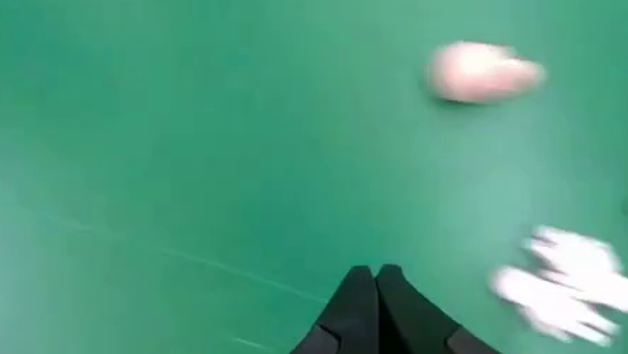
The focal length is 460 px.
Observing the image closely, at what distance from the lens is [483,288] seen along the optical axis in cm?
16.6

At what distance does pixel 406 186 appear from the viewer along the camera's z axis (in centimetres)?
17.4

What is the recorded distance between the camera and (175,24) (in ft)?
0.62

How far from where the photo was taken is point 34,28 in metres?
0.20

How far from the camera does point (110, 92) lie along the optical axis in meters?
0.19

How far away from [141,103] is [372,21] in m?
0.10

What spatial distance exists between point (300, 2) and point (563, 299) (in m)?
0.15

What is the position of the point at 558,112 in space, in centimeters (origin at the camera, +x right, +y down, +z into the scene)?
(9.3, -2.5, 17.3)

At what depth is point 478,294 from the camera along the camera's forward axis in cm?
16.5

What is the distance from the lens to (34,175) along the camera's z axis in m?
0.19

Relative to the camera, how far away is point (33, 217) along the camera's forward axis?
183 mm

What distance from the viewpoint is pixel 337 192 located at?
0.18 m

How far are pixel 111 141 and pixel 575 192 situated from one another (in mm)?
181

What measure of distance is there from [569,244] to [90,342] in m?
0.18

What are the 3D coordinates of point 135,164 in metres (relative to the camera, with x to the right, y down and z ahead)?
(-0.071, -0.005, 0.184)

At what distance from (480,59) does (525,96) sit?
2.6 centimetres

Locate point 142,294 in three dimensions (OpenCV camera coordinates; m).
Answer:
(-0.066, 0.045, 0.176)

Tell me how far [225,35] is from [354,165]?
7.3 cm
